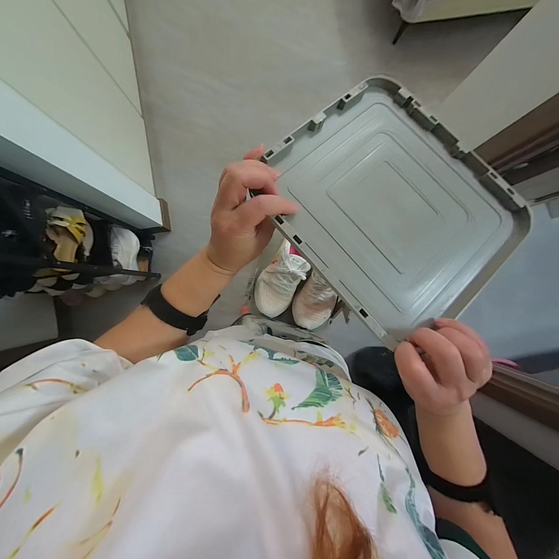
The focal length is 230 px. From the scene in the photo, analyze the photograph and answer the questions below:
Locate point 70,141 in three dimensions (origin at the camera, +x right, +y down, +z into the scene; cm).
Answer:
(-68.7, -45.5, 77.0)

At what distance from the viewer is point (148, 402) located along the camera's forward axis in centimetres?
18.2

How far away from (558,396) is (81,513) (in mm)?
1088

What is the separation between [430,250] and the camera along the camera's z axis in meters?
0.259

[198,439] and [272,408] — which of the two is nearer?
[198,439]

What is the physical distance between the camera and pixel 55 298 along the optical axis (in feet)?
3.801

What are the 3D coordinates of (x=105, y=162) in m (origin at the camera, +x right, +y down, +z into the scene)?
(-0.672, -0.450, 0.904)

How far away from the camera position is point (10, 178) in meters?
0.570

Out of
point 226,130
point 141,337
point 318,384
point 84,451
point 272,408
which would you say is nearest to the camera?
point 84,451

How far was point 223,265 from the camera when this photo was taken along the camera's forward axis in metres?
0.274

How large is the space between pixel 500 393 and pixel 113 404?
1164mm

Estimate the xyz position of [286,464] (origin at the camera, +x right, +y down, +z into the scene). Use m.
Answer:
(0.005, 0.127, 0.161)

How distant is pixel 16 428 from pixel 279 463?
6.36 inches

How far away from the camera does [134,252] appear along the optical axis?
1079 mm

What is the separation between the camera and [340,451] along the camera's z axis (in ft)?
0.608

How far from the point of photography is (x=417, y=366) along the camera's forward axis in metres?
0.205

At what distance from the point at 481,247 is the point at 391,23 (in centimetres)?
179.4

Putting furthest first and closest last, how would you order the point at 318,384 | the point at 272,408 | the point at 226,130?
the point at 226,130
the point at 318,384
the point at 272,408

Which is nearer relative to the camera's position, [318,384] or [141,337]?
[318,384]

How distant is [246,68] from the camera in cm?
140.4

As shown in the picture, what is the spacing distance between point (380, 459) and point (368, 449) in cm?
1.2

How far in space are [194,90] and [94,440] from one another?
1.772 meters

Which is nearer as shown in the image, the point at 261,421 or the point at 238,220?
the point at 261,421
